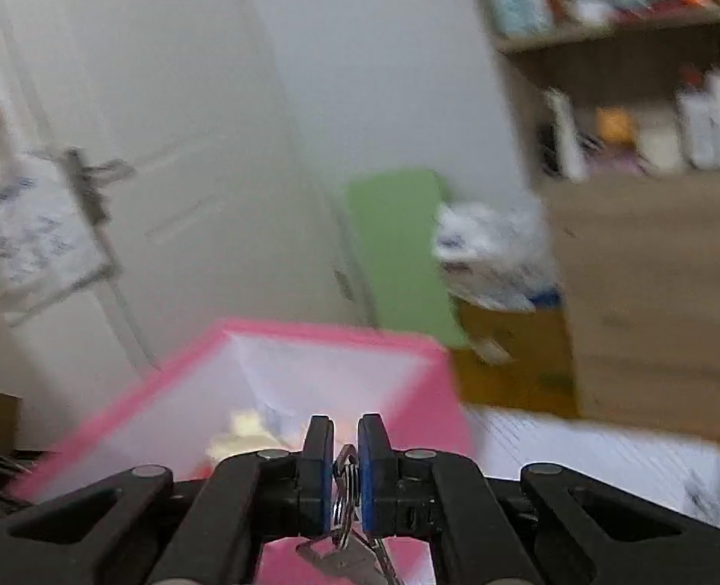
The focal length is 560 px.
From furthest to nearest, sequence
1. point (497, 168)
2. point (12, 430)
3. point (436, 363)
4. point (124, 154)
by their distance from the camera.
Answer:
point (497, 168)
point (124, 154)
point (12, 430)
point (436, 363)

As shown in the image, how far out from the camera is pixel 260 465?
0.09m

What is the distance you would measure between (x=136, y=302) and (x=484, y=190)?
99.4 centimetres

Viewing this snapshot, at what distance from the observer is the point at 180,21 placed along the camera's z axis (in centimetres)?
143.5

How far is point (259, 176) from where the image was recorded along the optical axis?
1.68 meters

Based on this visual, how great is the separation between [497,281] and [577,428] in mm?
1092

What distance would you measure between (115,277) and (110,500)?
1.37 m

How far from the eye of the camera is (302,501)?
92mm

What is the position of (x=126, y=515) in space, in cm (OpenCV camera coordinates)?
(-3.3, 3.2, 7.1)

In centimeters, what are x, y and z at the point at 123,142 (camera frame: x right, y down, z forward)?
(-60.0, -38.7, 132.7)

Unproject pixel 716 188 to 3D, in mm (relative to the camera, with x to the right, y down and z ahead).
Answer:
(653, -192, 880)

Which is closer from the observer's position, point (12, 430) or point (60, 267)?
point (12, 430)

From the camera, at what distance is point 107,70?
127.2 cm

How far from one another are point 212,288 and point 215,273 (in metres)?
0.04

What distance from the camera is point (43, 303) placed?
1166 millimetres

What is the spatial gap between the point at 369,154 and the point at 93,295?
926 millimetres

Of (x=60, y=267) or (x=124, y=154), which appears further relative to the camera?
(x=124, y=154)

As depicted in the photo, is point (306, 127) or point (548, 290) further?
point (306, 127)

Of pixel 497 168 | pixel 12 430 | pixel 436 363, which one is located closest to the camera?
pixel 436 363

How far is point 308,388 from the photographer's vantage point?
41.9 cm

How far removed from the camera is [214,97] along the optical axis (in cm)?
154.1

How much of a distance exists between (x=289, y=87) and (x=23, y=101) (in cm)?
87.9

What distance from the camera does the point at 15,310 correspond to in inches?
43.75
